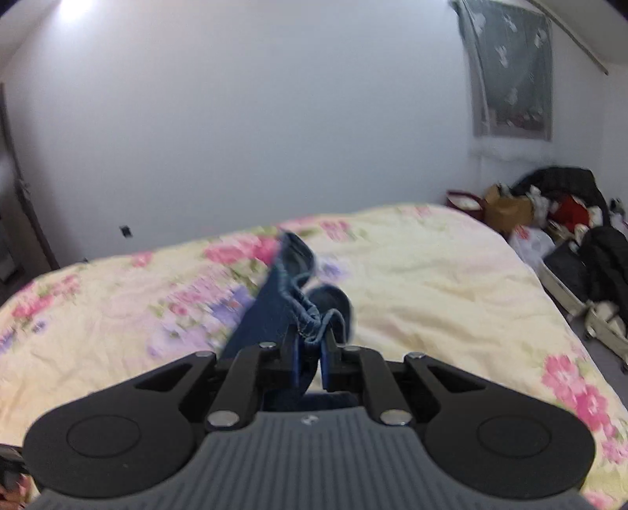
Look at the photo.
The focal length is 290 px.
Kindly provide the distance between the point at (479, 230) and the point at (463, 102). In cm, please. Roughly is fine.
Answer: Roughly 145 cm
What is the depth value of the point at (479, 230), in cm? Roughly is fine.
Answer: Roughly 59 cm
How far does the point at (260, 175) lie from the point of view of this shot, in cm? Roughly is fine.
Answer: Roughly 171 cm
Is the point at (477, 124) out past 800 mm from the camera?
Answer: Yes
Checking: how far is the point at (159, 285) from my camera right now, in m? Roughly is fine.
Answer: Roughly 0.66 m
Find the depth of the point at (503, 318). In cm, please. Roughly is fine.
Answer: Roughly 39 cm
